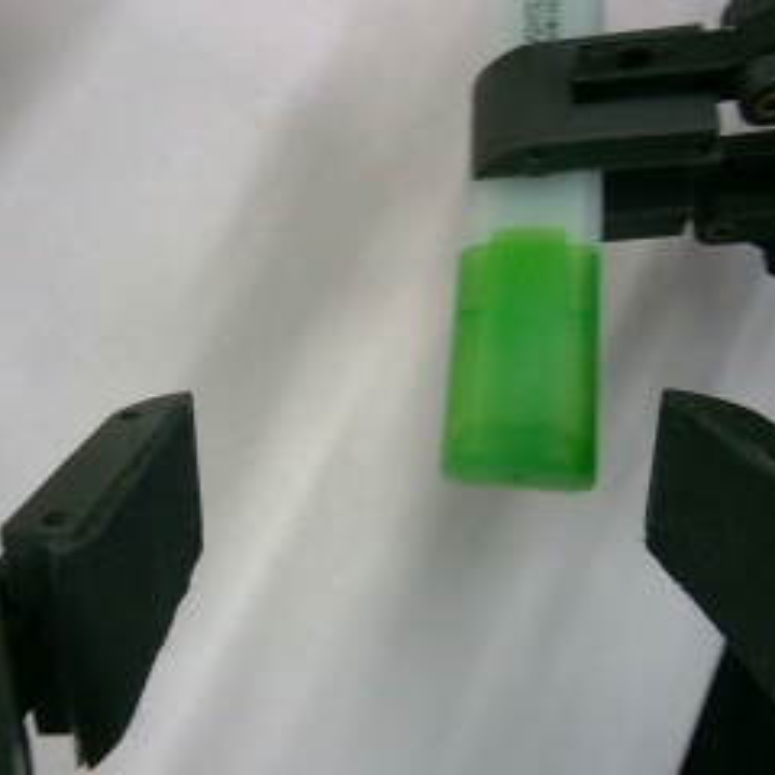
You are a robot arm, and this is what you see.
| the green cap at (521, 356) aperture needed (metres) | 0.023 |
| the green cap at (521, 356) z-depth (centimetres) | 11.4 |
